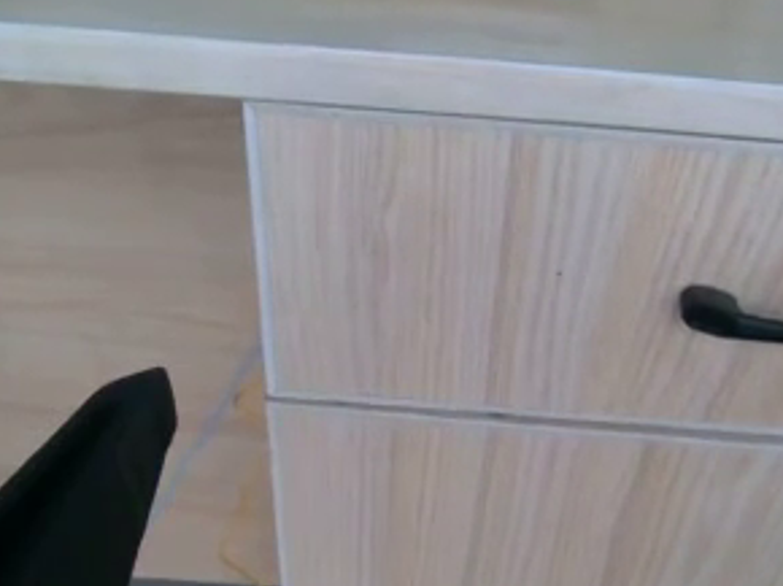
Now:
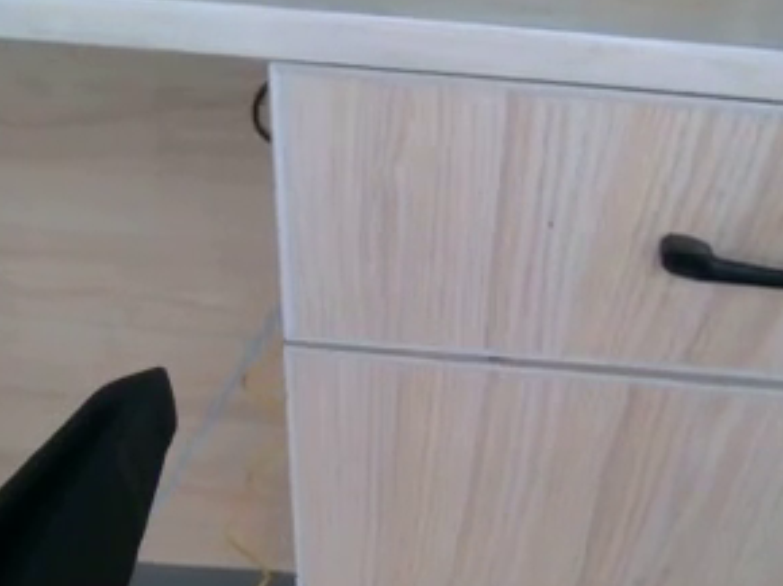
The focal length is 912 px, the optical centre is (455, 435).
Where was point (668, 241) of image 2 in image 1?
[689, 293]
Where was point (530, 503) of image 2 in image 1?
[535, 560]
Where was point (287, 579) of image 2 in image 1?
out of view
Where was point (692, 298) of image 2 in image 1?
[715, 354]
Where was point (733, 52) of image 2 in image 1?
[765, 89]
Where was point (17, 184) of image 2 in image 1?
[0, 197]
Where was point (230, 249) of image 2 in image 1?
[223, 263]
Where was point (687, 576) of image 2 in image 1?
out of view
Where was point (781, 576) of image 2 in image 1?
out of view
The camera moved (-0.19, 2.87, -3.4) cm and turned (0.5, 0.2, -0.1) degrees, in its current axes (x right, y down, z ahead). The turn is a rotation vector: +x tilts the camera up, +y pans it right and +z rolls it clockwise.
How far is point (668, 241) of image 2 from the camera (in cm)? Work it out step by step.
Match in image 1: (689, 293)
Lens distortion: small
With the camera's turn undone = (689, 293) rotated by (-0.5, -0.2, 0.1) degrees = (686, 302)
Disparity in y = 302 - 241 = 61 px
Pixels from centre = 302 - 435 = -133 px
Depth = (focal length × move down - pixels from centre × move ahead) / disparity = (912 × 2.87 - (-133) × (-3.4)) / 61 = (2617.44 - 452.2) / 61 = 2165.24 / 61 = 35.5 cm
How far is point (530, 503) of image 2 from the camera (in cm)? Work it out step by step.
Match in image 1: (535, 560)
Lens distortion: small
With the camera's turn undone = (535, 560) rotated by (-0.5, -0.2, 0.1) degrees = (532, 568)
Disparity in y = 568 - 503 = 65 px
Pixels from centre = 568 - 435 = 133 px
Depth = (focal length × move down - pixels from centre × move ahead) / disparity = (912 × 2.87 - 133 × (-3.4)) / 65 = (2617.44 - (-452.2)) / 65 = 3069.64 / 65 = 47.2 cm
